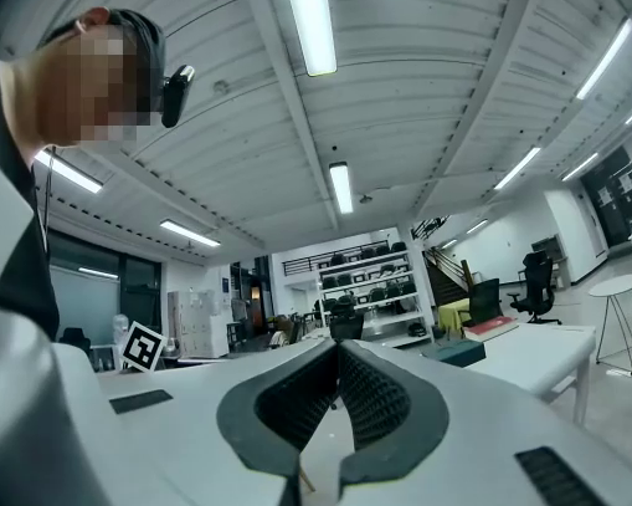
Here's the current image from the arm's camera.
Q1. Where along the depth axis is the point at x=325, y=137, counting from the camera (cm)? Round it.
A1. 194 cm, roughly.

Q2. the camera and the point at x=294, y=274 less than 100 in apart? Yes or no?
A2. No.

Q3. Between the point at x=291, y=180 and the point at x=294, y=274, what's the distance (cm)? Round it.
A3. Best guess: 312 cm.

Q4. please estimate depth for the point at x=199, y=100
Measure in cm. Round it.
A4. Roughly 127 cm.

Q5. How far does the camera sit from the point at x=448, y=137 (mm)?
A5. Roughly 1929 mm from the viewpoint.

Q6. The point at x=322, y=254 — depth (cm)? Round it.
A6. Depth: 523 cm.

